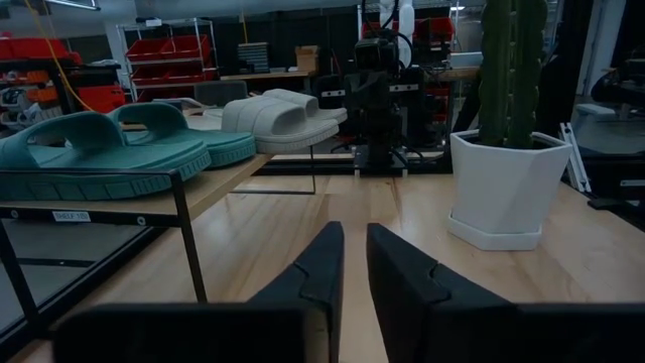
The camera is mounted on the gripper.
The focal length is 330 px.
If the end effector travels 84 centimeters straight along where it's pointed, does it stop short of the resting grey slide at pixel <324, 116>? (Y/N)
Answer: N
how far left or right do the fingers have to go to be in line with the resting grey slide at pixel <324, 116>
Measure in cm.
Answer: 1.3 centimeters left
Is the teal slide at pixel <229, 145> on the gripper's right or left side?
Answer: Left
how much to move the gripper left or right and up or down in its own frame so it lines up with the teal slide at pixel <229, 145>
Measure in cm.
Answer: 11.4 centimeters left; 2.5 centimeters down
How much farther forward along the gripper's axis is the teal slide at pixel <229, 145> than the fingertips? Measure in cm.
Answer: 24.7 centimeters
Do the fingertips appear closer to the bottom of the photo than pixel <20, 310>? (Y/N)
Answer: N
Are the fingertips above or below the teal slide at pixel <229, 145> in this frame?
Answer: Below
